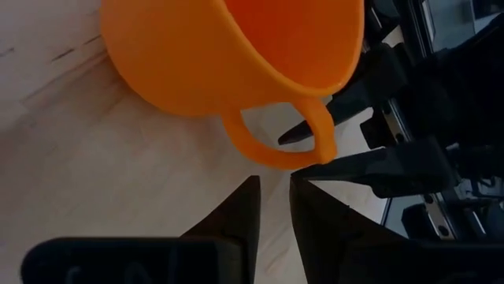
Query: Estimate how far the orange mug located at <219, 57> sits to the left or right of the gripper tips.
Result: 20mm to the left.
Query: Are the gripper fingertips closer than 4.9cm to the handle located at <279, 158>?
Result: Yes.
